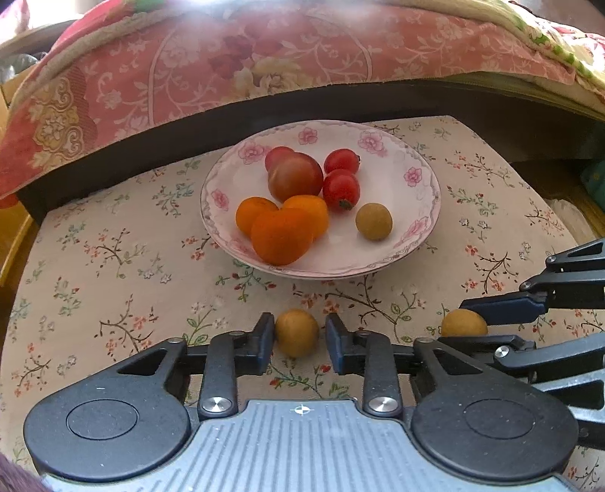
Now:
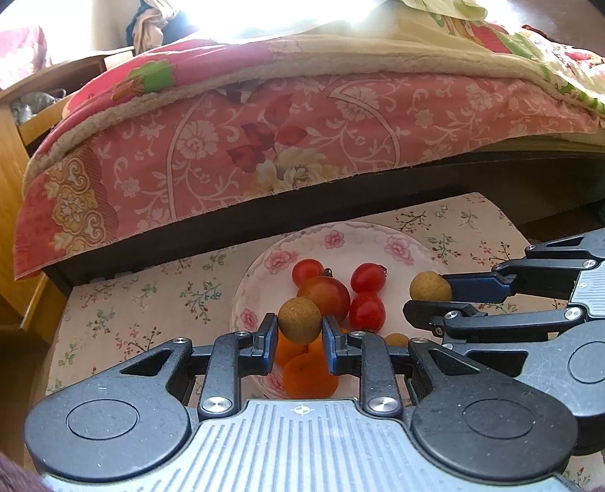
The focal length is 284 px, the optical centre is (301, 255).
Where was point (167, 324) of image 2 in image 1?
[137, 223]
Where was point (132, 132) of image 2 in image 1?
[119, 49]
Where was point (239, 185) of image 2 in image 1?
[216, 90]
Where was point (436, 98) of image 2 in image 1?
[406, 23]
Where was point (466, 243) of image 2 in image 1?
[440, 150]
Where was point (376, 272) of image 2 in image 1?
[349, 155]
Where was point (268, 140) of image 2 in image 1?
[246, 51]
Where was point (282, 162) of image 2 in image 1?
[259, 70]
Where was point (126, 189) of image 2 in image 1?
[108, 101]
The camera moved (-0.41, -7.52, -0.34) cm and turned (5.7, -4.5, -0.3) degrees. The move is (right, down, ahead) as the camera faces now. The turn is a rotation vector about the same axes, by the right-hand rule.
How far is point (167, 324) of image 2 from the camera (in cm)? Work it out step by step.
Same point in image 1: (137, 223)
Lens distortion: too large to triangulate
Estimated depth ≈ 25.4 cm
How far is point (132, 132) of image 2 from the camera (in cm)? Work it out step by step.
Same point in image 1: (119, 49)
Lens distortion: too large to triangulate
Estimated depth ≈ 23.4 cm
